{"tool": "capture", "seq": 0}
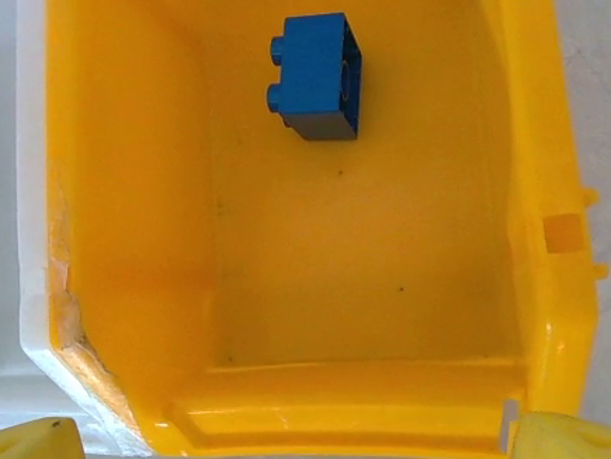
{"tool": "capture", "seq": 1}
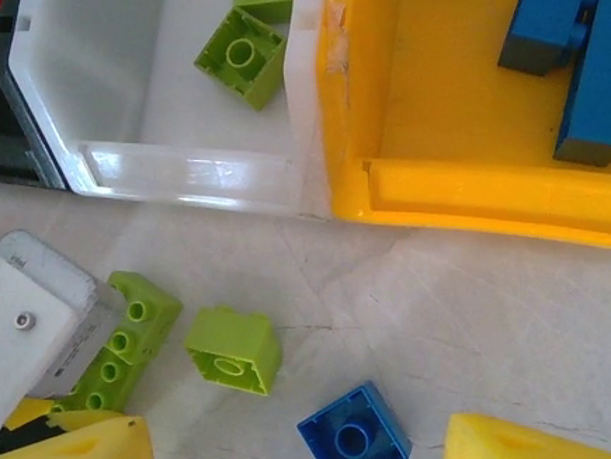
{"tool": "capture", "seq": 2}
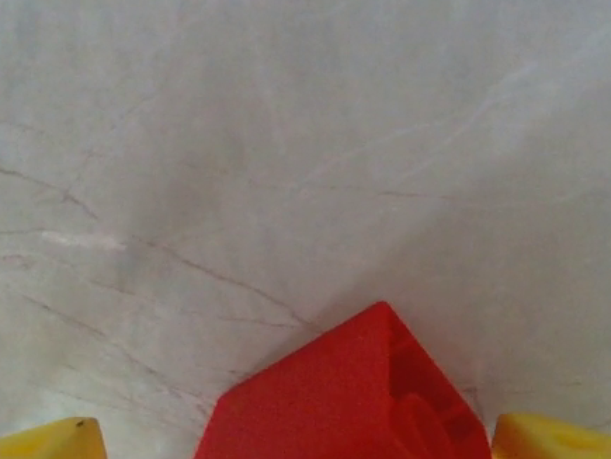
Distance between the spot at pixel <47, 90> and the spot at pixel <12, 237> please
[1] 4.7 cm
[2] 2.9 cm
2
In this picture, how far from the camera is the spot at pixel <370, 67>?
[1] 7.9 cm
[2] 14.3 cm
1
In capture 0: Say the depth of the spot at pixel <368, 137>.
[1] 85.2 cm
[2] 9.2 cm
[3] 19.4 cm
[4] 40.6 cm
3
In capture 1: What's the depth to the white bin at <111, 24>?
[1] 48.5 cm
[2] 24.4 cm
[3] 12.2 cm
2
